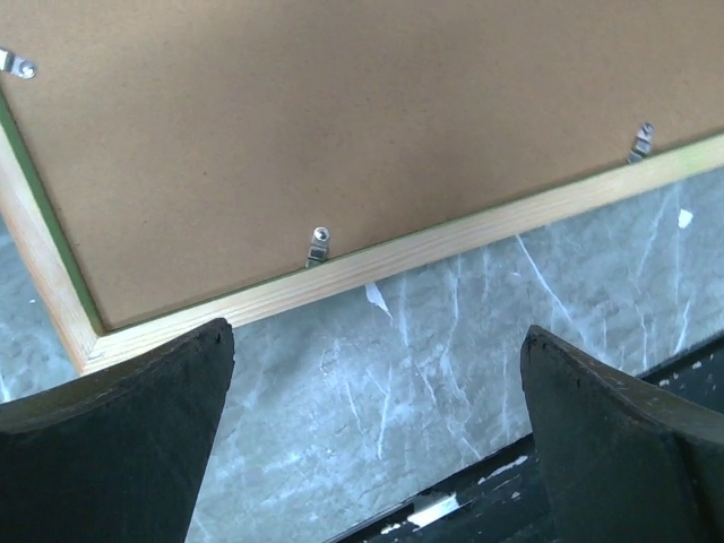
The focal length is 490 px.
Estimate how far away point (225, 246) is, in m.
0.239
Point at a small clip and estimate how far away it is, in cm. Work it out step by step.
Position in the image: (639, 153)
Edge pixels: (636, 162), (650, 124)
Size in the image = √((650 - 636)² + (162 - 124)²) = 40 px
Actual size ≈ 2.1 cm
Distance = focal length × actual size / size in the image = 490 × 2.1 / 40 = 25.7 cm
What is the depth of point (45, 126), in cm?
22.0
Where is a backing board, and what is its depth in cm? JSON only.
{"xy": [256, 121], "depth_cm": 23.2}
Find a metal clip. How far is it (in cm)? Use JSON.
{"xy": [3, 61], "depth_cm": 21.3}
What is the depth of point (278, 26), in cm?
22.7
